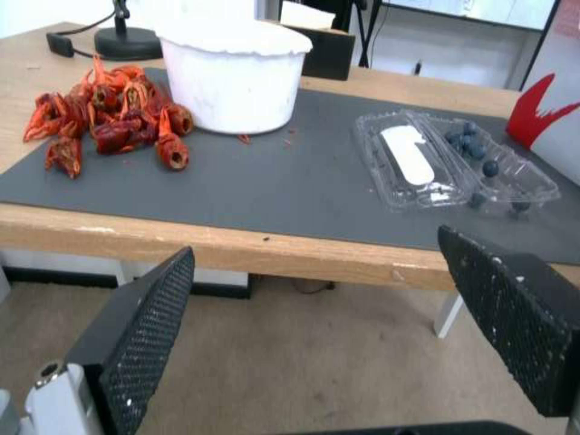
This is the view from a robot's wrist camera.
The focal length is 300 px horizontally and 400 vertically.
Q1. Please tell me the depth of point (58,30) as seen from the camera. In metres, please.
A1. 0.715 m, roughly.

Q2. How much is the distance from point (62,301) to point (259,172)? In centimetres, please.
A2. 119.4 cm

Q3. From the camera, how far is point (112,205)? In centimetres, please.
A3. Roughly 28.0 cm from the viewpoint.

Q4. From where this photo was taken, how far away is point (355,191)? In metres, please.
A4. 0.350 m, roughly.

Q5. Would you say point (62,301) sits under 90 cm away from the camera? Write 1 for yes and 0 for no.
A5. 0

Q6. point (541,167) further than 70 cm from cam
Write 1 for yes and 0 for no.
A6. 0

